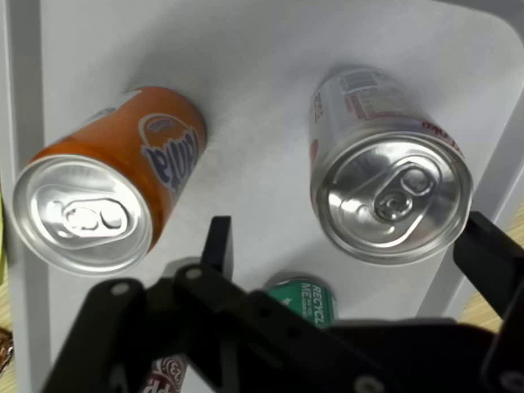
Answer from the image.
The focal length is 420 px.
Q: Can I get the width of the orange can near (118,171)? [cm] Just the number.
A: 5
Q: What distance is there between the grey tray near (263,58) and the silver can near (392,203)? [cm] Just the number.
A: 12
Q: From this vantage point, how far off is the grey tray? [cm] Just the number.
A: 23
